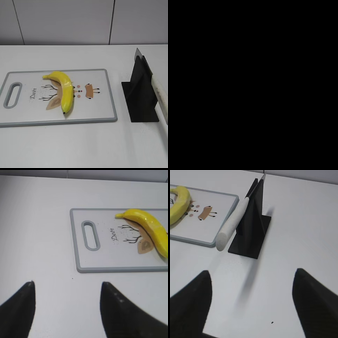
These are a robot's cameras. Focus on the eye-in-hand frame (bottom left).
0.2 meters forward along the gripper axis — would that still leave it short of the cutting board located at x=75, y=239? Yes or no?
Yes
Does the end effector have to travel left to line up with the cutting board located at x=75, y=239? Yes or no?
No
